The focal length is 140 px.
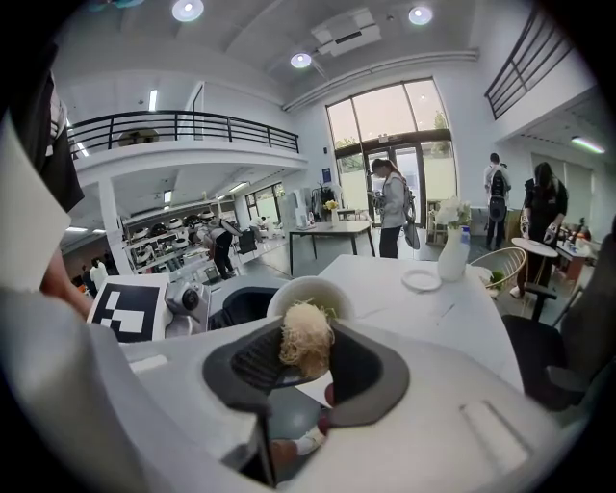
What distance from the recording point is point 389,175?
145.2 centimetres

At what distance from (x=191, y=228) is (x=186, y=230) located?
174mm

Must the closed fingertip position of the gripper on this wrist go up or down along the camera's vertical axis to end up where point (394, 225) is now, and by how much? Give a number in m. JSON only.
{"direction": "up", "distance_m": 0.290}

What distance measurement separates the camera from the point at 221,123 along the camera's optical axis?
8.510 feet

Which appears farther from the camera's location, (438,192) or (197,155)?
(438,192)

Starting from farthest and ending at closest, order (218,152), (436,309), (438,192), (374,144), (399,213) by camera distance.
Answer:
(374,144) → (438,192) → (218,152) → (399,213) → (436,309)

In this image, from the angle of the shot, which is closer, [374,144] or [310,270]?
[310,270]

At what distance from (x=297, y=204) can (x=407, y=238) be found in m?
3.951

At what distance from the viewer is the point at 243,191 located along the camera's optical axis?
19.575 feet

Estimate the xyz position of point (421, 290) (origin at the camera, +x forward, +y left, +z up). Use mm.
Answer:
(428, -394, -155)

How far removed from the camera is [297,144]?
4.594m

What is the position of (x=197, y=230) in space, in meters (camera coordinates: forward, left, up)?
(2.365, 2.123, 0.302)

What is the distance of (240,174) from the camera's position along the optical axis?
13.218ft

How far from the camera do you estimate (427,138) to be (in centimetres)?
263.1

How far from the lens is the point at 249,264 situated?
342.4 centimetres

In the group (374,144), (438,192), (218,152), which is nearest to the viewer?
(218,152)

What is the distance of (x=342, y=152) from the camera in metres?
4.088

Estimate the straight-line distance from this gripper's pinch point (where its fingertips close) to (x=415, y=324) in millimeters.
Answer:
393

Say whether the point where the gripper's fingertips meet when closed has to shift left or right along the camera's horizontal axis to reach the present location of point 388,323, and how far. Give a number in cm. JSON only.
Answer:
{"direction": "right", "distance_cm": 22.7}

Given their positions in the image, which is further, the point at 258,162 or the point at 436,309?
the point at 258,162

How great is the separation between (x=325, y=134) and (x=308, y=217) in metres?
3.739

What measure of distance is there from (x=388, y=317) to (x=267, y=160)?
431.4 cm

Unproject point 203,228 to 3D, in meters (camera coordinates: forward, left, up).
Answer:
(2.367, 1.983, 0.334)

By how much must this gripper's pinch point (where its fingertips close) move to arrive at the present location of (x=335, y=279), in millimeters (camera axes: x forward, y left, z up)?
(513, -121, -92)

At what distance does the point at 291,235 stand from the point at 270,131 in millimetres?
3820

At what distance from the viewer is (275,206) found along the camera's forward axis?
586.6cm

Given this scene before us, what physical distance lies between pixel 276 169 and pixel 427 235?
4.744 m
